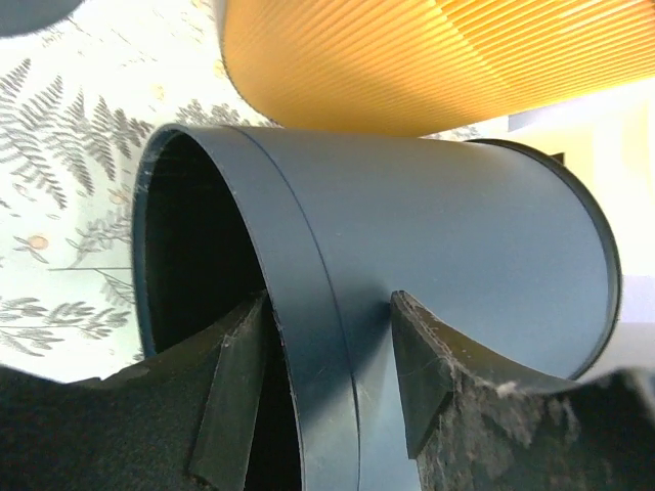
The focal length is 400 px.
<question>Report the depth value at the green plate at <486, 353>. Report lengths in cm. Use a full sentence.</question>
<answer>There isn't a green plate in this view.</answer>
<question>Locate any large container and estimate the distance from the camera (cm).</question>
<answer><440, 235>, 16.2 centimeters</answer>
